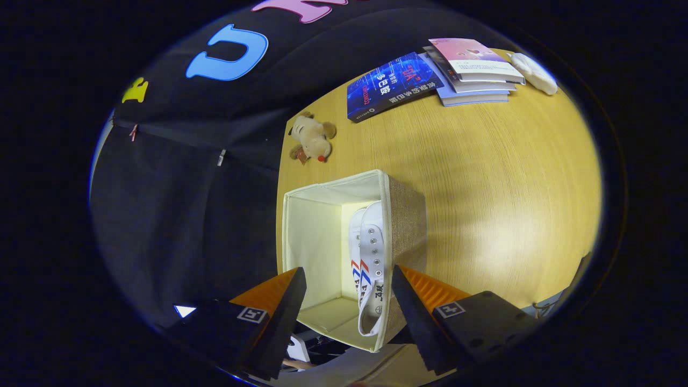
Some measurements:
* **nearer the camera, the table seen at (484, 177) or pixel (246, 178):** table seen at (484, 177)
* **distance camera to pixel (316, 121) (centimetres):** 51.1
* **camera range to pixel (435, 233) (centimetres):** 29.3
